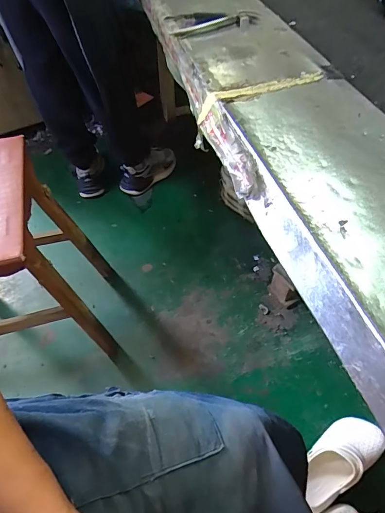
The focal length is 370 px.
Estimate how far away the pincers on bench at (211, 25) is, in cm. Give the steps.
Edge pixels: (173, 28), (258, 18)
Real size ~ 17.7 cm
Apparent size = sqrt((258 - 173)**2 + (28 - 18)**2) = 86 px
Depth = focal length * real size / apparent size = 370 * 17.7 / 86 = 76.2 cm
